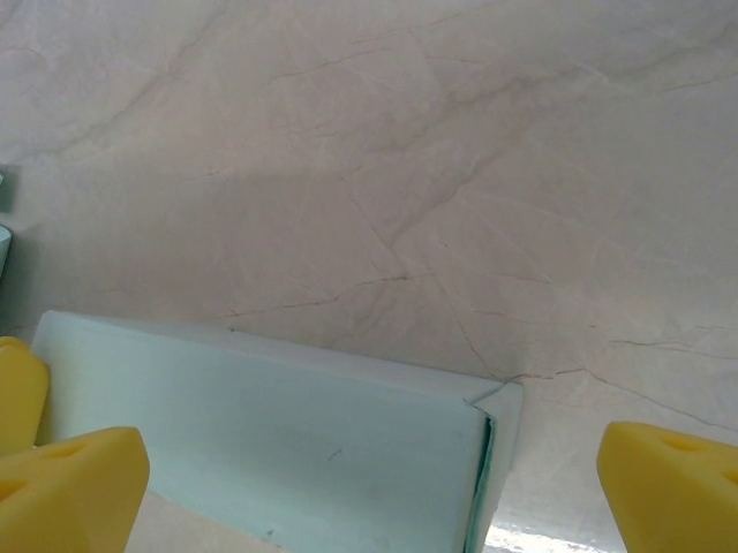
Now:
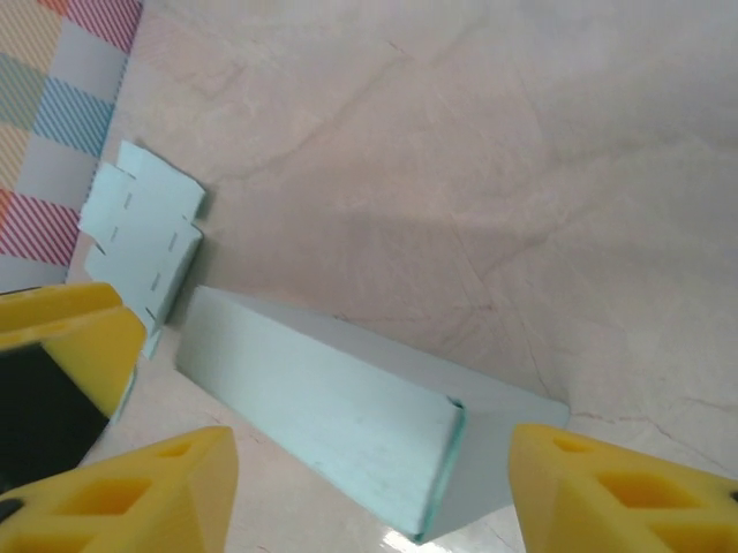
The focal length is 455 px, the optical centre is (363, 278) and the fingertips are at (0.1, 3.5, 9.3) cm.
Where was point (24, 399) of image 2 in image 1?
out of view
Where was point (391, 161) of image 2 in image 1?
[256, 117]
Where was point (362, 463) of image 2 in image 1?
[347, 515]
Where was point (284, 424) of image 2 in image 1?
[207, 484]
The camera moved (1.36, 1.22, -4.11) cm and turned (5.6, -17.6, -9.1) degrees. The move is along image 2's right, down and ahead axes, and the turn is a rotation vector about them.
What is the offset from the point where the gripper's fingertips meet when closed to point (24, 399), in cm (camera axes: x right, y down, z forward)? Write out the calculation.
In image 1: out of view, so can't triangulate
Estimated depth ≈ 14.0 cm
Right of the camera ≈ -10.6 cm
Down from the camera ≈ 3.8 cm
From the fingertips = (right, down, depth) - fingertips = (-10.6, 3.8, 14.0) - (0.1, 3.5, 9.3) = (-10.7, 0.3, 4.7) cm
Would the fingertips close on that exact spot? no
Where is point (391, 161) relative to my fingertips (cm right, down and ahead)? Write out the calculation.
In image 1: (256, 117)
Lens distortion: small
With the camera's turn undone = (256, 117) rotated by (-5.6, 17.6, 9.1) degrees = (420, 164)
Shift in x = 420 - 391 = 29 px
Pixels from centre = 420 - 363 = 57 px
Depth = (focal length * move right - pixels from centre * move ahead) / shift = (455 * 1.36 - 57 * (-4.11)) / 29 = (618.8 - (-234.27)) / 29 = 853.07 / 29 = 29.4 cm
Right of the camera = (x - centre x) * depth / focal length = (391 - 363) * 29.4 / 455 = 1.8 cm
Down from the camera = (y - centre y) * depth / focal length = (161 - 278) * 29.4 / 455 = -7.6 cm
From the fingertips = (right, down, depth) - fingertips = (1.8, -7.6, 29.4) - (0.1, 3.5, 9.3) = (1.7, -11.1, 20.1) cm
Would the fingertips close on that exact spot? no
